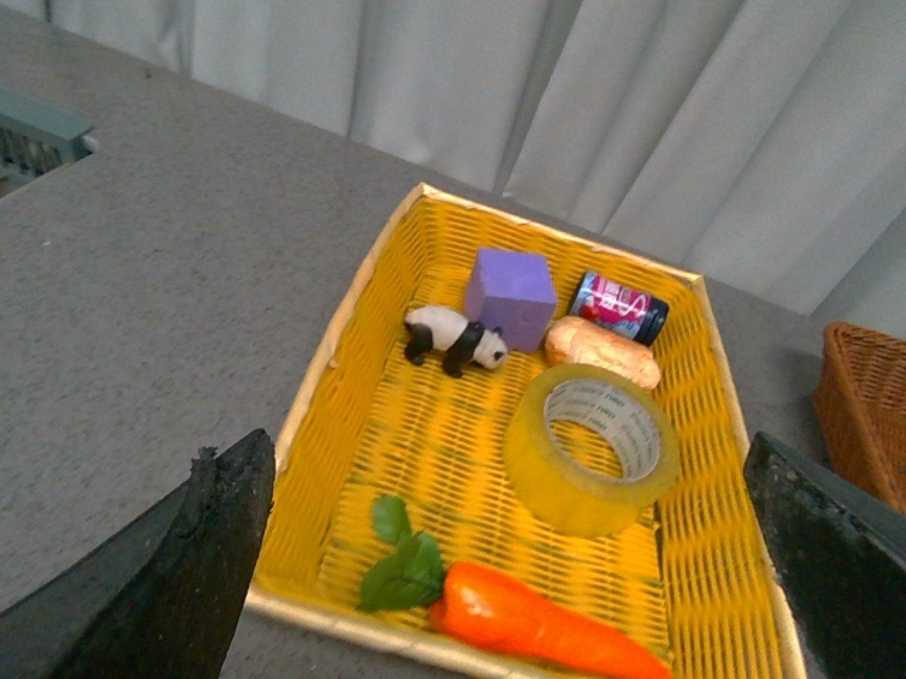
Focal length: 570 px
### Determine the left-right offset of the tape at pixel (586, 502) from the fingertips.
71 mm right.

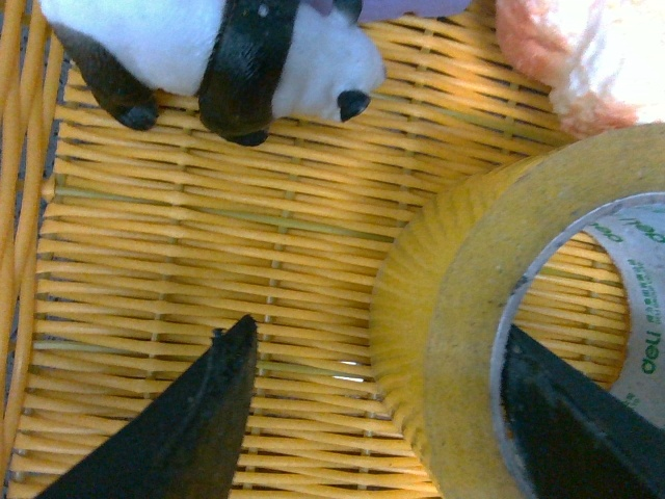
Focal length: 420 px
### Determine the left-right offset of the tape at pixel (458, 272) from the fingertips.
15 mm right.

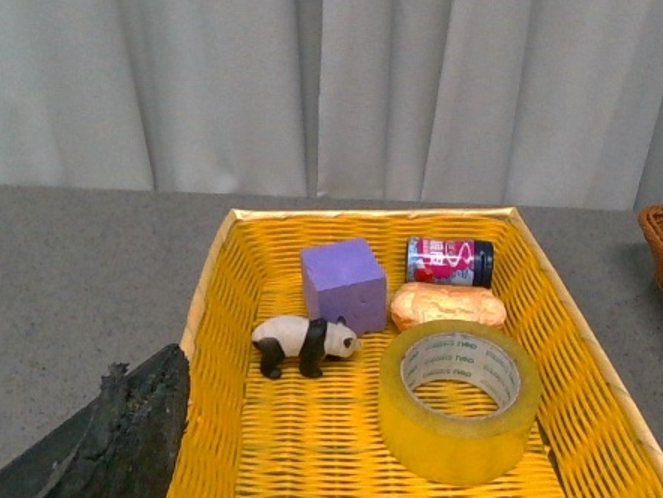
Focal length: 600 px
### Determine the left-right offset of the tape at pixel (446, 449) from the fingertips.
33 mm right.

